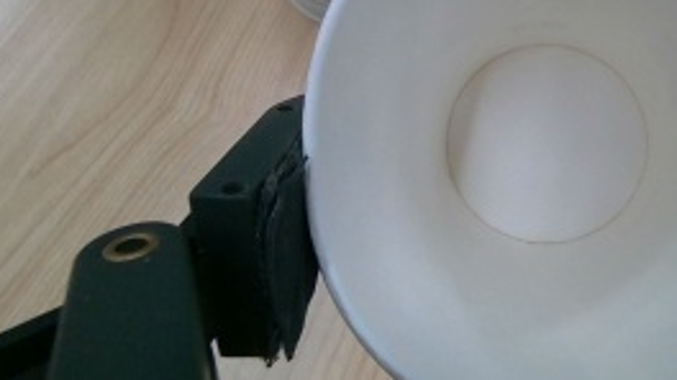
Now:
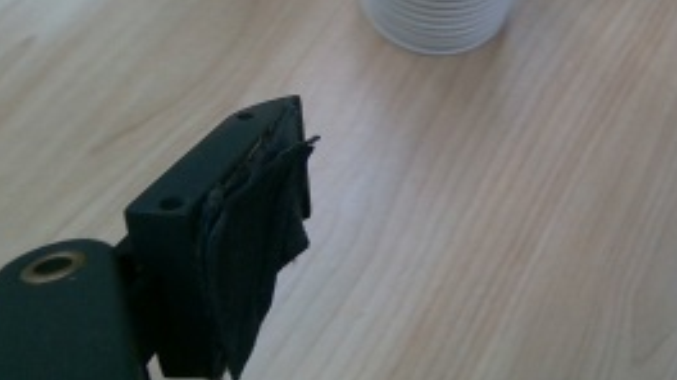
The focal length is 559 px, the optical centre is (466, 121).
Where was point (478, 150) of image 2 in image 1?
hidden
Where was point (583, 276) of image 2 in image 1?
hidden
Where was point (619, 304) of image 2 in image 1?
hidden
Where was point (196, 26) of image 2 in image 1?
[119, 38]
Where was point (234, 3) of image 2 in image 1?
[155, 10]
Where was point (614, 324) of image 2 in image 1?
hidden
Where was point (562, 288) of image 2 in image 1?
hidden
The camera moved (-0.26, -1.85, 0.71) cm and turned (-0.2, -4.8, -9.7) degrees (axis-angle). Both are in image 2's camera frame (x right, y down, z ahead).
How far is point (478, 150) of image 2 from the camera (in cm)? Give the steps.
Same point in image 1: hidden, so can't triangulate
Depth ≈ 23.9 cm
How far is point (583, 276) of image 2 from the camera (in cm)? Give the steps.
Same point in image 1: hidden, so can't triangulate
Depth ≈ 22.3 cm
